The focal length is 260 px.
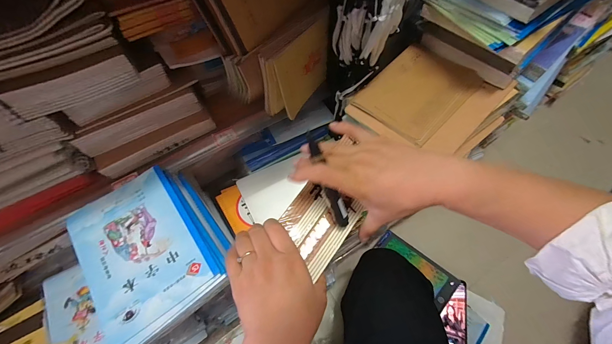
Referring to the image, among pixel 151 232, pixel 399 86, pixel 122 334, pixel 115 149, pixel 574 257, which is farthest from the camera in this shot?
pixel 399 86

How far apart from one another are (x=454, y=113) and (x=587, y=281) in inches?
11.22

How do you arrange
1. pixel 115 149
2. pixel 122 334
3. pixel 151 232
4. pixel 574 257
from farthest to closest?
pixel 115 149
pixel 151 232
pixel 122 334
pixel 574 257

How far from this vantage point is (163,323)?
0.313 m

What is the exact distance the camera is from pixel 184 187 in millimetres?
419

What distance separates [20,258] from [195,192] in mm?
315

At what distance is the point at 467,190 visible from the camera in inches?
9.58

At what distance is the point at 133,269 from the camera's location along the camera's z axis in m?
0.337

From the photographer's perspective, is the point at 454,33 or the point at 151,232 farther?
the point at 454,33

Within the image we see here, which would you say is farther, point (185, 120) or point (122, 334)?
point (185, 120)

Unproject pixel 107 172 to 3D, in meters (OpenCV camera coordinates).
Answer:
(-0.299, 0.000, 0.393)

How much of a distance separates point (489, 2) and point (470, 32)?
4.0 cm

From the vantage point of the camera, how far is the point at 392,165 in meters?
0.269

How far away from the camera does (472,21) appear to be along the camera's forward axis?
0.390 meters

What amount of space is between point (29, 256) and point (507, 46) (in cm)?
83.1

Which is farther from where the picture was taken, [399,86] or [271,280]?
[399,86]

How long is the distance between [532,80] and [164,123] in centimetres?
65.8

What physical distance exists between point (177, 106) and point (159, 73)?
0.054 m

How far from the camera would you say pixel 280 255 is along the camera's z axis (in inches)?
10.77

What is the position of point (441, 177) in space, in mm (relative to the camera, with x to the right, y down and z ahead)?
(130, 5, 250)

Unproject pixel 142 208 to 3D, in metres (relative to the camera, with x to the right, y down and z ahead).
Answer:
(-0.237, 0.053, 0.377)

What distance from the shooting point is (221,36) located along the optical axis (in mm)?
354

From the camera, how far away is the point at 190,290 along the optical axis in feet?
1.057
